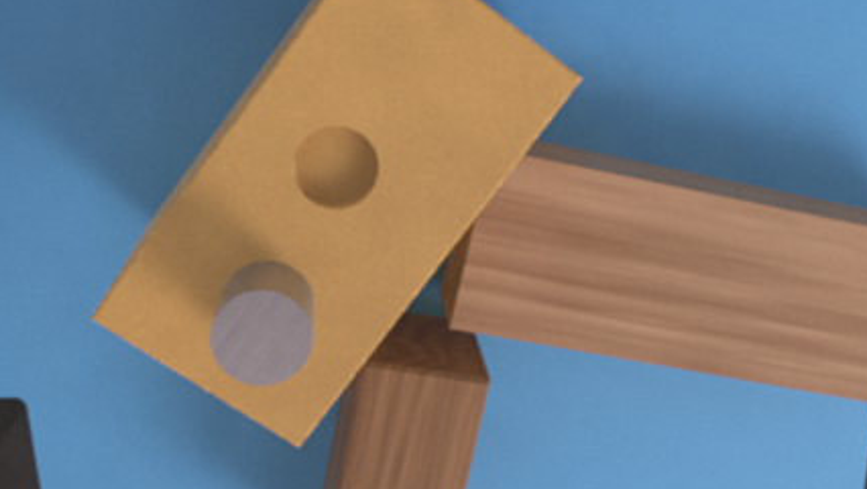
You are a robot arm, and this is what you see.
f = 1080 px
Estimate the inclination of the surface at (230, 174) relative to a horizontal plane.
Approx. 0 deg.
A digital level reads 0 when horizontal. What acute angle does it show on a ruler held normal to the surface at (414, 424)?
Approx. 90 deg.
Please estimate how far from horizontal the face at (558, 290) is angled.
Approx. 0 deg.
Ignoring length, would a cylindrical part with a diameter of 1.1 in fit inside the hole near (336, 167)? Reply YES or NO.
NO.
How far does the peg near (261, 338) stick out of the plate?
Approx. 0.6 in.
